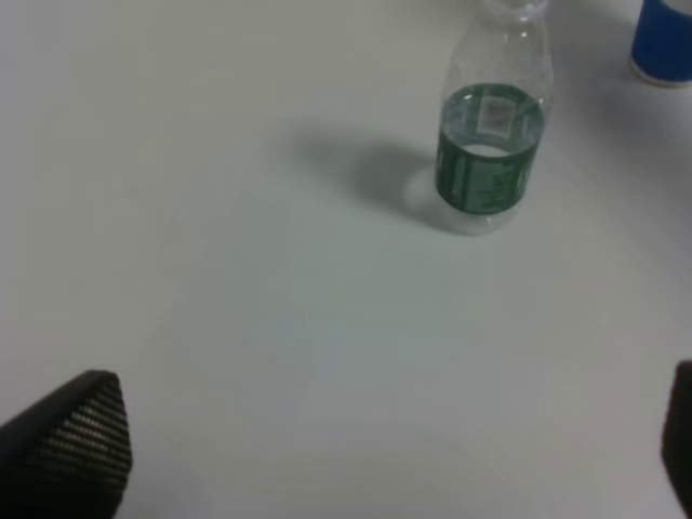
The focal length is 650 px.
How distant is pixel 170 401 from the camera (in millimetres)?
115

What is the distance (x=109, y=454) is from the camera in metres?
0.105

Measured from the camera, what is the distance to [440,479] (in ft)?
1.066

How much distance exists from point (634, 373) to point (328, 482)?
0.575ft

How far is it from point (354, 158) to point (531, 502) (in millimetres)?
249

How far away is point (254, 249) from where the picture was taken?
1.358ft

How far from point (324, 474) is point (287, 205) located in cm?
18.1

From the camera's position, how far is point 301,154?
462 millimetres

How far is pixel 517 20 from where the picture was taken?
326mm

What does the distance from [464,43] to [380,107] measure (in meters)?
0.147

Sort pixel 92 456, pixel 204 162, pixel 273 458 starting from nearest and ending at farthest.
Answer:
pixel 92 456 < pixel 273 458 < pixel 204 162

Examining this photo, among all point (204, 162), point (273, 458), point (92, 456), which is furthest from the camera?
point (204, 162)

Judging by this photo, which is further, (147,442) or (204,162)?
(204,162)

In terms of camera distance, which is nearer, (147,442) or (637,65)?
(147,442)

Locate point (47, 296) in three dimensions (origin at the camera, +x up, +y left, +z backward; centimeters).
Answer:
(-2.0, 18.1, -39.3)

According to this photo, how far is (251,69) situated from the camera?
0.518 m

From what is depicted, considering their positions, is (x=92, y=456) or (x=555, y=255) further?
(x=555, y=255)

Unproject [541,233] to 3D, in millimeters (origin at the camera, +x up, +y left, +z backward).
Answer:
(19, -120, -418)

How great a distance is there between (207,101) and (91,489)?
1.440ft

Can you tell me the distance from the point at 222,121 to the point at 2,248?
17.0cm

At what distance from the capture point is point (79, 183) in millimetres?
450

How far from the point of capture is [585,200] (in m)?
0.433

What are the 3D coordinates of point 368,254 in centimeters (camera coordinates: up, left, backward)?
(0.6, -1.0, -41.0)
